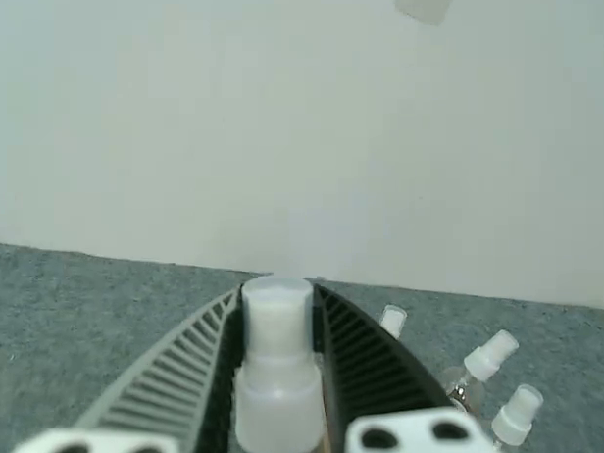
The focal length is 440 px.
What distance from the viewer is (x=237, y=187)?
51.8 cm

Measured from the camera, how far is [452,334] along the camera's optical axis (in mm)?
531

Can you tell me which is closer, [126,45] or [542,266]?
[126,45]

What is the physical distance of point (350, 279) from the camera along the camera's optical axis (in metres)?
0.612

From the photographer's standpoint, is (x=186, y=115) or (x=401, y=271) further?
(x=401, y=271)

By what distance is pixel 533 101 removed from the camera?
49.9cm

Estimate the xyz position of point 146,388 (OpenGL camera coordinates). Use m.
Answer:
(-0.030, -0.031, -0.086)

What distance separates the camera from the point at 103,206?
507 mm

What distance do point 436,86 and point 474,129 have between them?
0.238 feet

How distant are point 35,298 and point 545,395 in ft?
1.752

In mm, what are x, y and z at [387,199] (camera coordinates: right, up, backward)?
(107, 34, -549)

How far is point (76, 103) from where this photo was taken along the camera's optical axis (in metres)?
0.444

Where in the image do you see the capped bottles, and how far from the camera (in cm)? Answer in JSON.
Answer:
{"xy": [490, 357], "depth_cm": 36.8}

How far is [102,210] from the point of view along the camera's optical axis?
510mm

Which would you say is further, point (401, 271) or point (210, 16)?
point (401, 271)

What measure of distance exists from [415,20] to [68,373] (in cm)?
45.2

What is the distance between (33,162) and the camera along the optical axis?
0.472 m

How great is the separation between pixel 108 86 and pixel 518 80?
430mm
